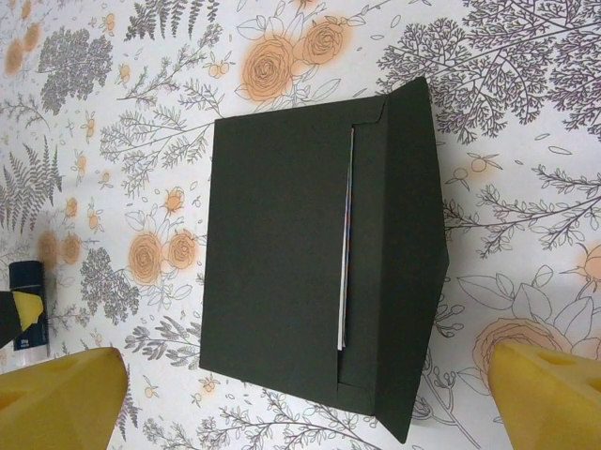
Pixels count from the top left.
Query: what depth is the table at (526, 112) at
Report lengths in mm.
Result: The depth is 169 millimetres.
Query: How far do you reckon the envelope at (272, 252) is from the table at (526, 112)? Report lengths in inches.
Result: Close to 6.1 inches.
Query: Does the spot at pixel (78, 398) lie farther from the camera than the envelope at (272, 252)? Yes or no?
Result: no
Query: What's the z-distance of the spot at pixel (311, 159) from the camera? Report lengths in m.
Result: It's roughly 0.221 metres from the lens.
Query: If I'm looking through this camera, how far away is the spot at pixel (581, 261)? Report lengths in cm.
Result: 15.6 centimetres or so.
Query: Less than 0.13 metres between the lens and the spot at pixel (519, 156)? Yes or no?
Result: no
